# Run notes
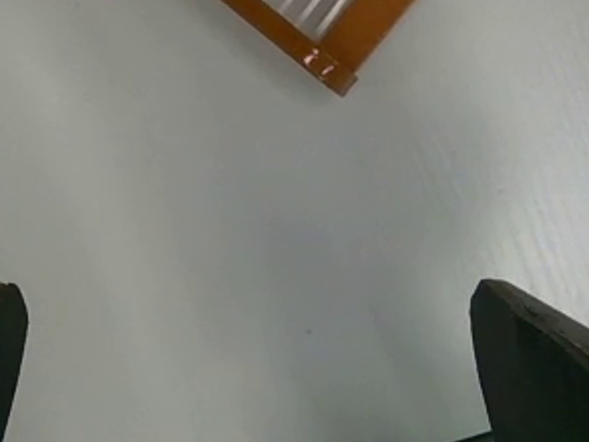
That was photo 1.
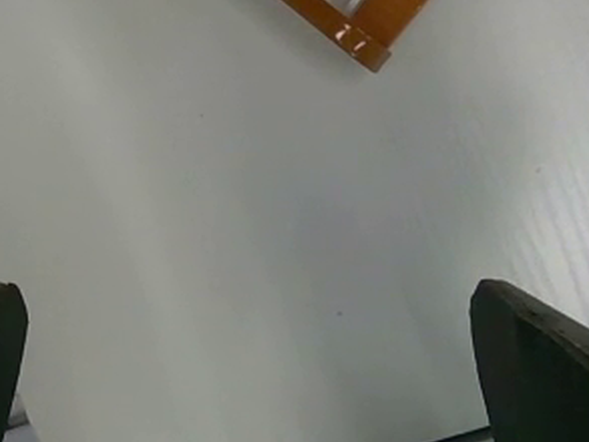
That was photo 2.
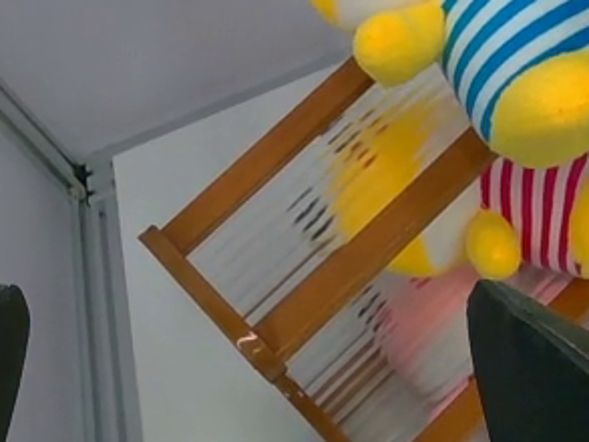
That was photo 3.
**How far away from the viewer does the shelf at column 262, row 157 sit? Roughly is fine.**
41 cm from the camera.

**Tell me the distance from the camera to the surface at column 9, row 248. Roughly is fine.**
Roughly 74 cm from the viewpoint.

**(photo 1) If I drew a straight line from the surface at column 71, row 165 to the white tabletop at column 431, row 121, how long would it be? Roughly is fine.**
I'd say 18 cm.

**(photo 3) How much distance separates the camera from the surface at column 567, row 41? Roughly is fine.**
Roughly 28 cm from the viewpoint.

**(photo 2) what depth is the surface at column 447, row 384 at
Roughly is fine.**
37 cm, roughly.

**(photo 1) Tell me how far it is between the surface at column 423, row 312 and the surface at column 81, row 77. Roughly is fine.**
Best guess: 20 cm.

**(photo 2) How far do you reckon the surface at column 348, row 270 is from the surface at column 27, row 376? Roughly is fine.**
18 cm

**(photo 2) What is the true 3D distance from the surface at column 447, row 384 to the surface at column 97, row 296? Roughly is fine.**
My estimate is 18 cm.

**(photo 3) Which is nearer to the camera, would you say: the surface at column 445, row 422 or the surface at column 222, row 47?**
The surface at column 445, row 422 is closer.

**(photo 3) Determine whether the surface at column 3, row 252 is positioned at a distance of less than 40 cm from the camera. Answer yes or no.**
no

